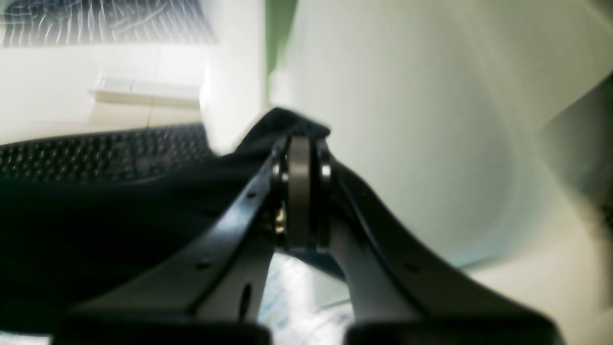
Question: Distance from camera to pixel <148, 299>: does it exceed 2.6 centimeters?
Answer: yes

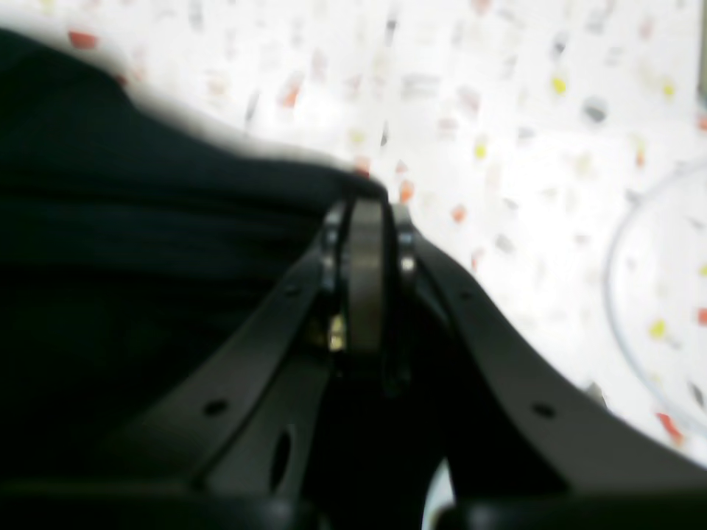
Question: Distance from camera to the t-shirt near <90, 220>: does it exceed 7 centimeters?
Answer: yes

